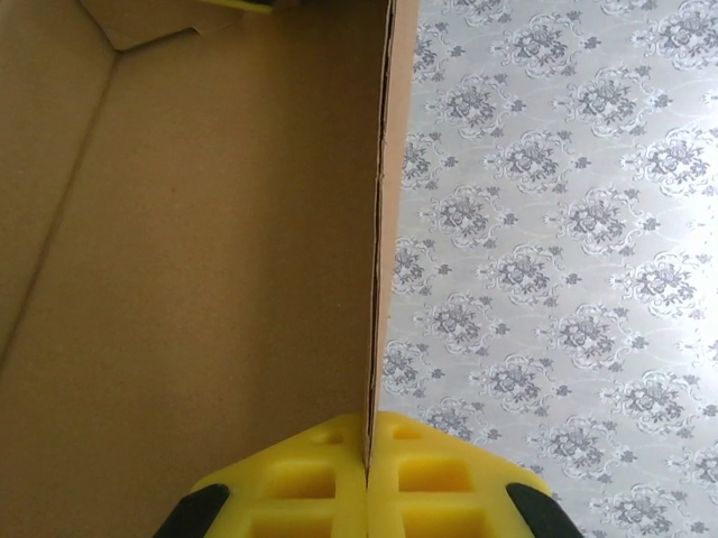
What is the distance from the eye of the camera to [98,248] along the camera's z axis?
17.5 cm

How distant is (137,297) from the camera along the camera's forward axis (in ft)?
0.54

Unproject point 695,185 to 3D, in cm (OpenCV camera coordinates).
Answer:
(31.5, -7.9, 40.8)

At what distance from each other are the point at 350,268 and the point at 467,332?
368 millimetres

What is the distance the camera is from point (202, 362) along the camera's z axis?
0.501 ft

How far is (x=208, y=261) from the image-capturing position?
0.16 m

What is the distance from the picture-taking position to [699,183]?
407 millimetres

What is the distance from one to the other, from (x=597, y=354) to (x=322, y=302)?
1.312 ft

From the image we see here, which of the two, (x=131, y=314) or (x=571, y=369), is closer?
(x=131, y=314)

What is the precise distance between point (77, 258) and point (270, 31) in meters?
0.12

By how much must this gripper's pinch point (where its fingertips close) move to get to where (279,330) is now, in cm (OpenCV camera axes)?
(-2.8, -1.5, 5.1)

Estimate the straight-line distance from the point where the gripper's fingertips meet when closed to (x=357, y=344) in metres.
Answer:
0.03

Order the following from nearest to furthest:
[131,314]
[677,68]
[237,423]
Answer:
1. [237,423]
2. [131,314]
3. [677,68]

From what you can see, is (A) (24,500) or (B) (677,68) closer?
(A) (24,500)

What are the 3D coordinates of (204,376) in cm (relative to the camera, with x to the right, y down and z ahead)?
(-5.4, 3.7, 15.1)

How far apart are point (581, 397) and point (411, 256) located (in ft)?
0.75

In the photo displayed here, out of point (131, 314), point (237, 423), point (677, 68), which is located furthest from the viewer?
point (677, 68)

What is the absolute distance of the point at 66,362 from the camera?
16.7cm

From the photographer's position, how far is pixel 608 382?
438mm

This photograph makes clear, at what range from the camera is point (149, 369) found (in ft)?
0.52

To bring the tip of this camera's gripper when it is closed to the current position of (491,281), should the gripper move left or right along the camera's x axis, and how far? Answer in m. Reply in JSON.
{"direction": "right", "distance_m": 0.138}

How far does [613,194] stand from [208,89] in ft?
1.30

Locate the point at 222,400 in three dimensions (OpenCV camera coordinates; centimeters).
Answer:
(-4.6, 4.4, 14.7)

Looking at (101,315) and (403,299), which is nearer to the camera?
(101,315)

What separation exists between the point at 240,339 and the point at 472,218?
363mm

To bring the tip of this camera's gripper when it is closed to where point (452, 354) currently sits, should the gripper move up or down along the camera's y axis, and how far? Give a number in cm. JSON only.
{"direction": "down", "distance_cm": 5.8}

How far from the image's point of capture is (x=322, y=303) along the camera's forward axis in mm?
138
